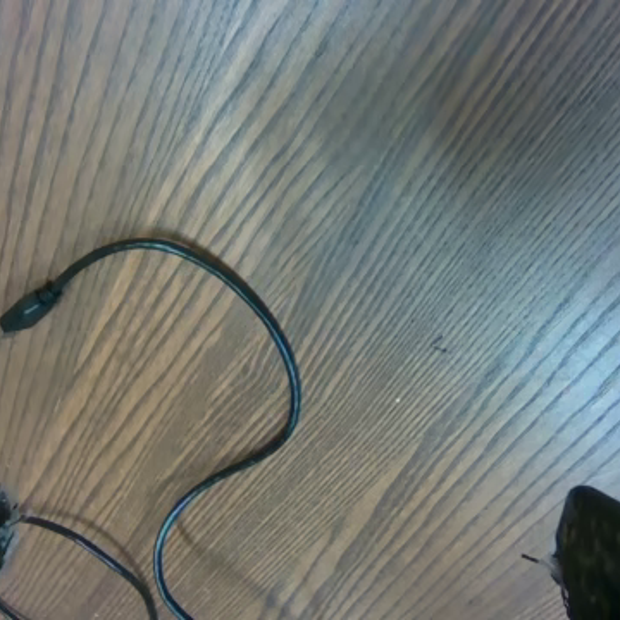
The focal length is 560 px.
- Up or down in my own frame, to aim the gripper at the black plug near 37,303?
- down
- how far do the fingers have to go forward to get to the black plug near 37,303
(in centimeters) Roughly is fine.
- 18 cm
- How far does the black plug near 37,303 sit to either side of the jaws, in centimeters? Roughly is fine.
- left 13 cm
